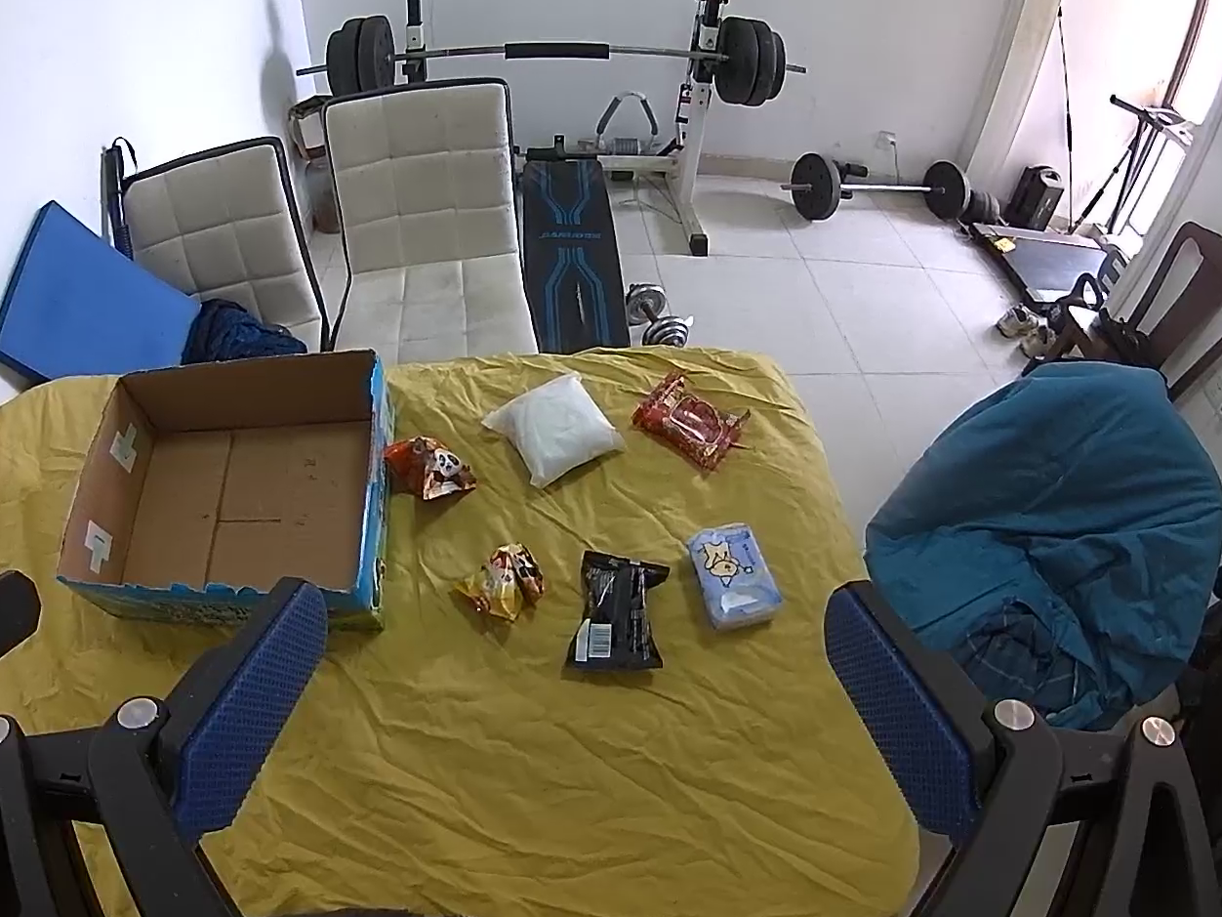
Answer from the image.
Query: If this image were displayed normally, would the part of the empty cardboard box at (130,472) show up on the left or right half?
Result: left
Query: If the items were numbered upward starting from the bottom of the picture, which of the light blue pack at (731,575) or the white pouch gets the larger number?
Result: the white pouch
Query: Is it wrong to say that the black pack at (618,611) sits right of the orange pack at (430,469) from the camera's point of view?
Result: no
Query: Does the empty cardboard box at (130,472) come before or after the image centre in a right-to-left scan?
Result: after
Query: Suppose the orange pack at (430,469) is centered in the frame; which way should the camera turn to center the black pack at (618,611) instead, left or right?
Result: right
